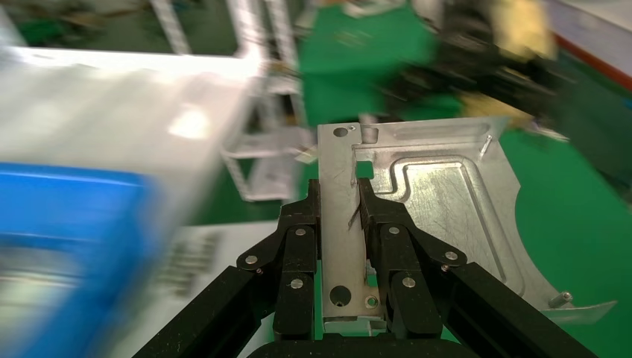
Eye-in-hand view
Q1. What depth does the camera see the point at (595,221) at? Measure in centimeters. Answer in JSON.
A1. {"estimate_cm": 46.1}

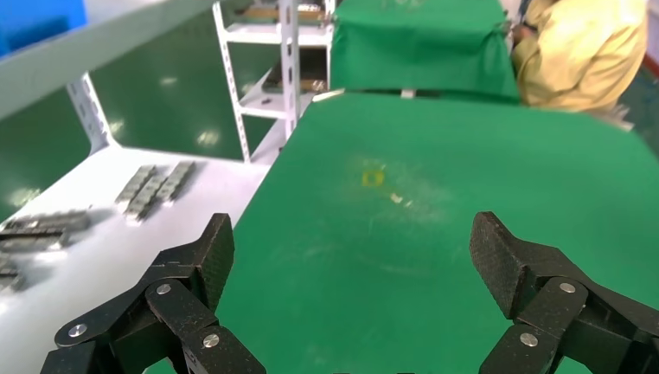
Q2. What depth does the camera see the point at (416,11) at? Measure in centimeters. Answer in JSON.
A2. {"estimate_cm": 129.9}

